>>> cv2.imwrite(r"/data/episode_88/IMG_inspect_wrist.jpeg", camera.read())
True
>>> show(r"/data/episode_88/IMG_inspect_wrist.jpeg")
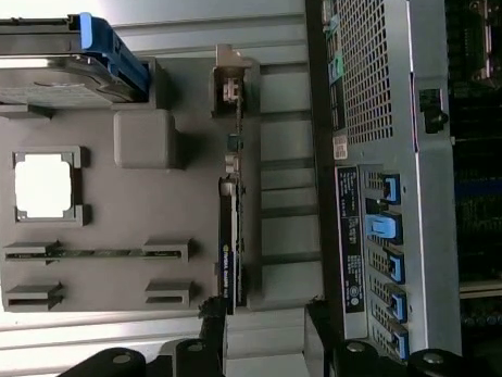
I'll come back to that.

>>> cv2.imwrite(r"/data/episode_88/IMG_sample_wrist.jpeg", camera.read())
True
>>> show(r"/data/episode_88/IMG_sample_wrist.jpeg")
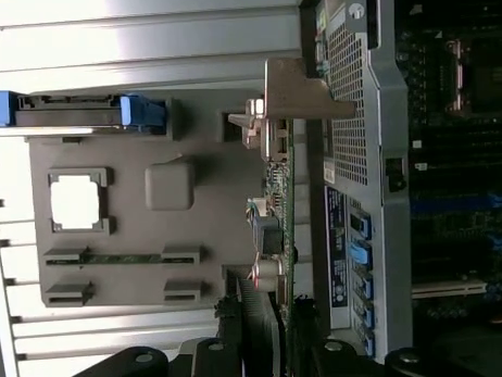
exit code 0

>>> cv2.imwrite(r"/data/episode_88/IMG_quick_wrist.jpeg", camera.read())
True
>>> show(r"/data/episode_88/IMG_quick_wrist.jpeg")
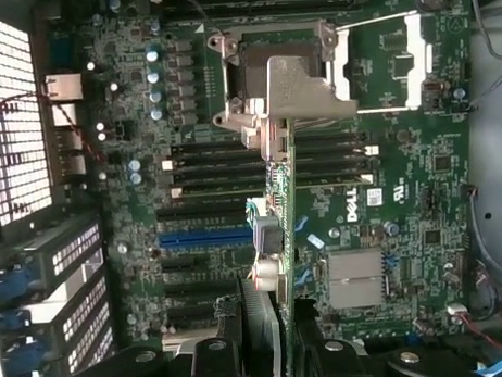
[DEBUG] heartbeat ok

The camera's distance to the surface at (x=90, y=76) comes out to 12 in.
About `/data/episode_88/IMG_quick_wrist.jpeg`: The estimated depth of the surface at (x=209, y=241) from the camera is 13 in.
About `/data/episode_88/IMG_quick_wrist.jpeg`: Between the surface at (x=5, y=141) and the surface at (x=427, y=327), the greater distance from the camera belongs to the surface at (x=427, y=327).
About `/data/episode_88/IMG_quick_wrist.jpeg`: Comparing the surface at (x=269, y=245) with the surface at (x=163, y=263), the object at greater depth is the surface at (x=163, y=263).
